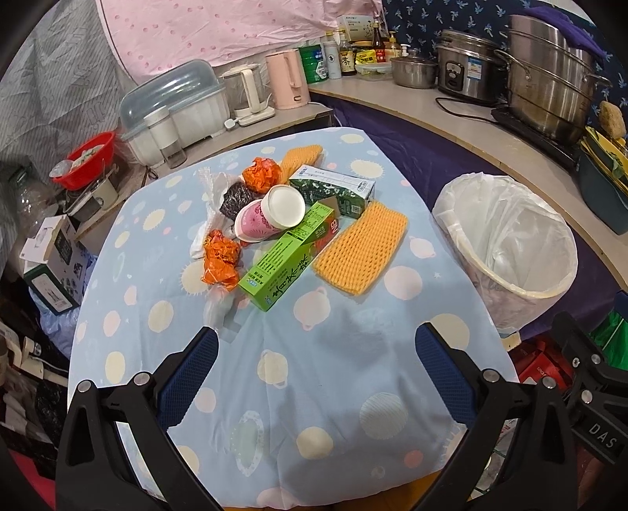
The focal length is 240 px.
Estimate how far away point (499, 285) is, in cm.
22.1
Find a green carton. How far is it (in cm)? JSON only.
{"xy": [267, 281], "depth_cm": 25.1}
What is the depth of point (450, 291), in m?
0.26
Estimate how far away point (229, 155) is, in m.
0.53
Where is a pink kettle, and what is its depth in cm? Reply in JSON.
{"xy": [286, 75], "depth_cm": 70.0}
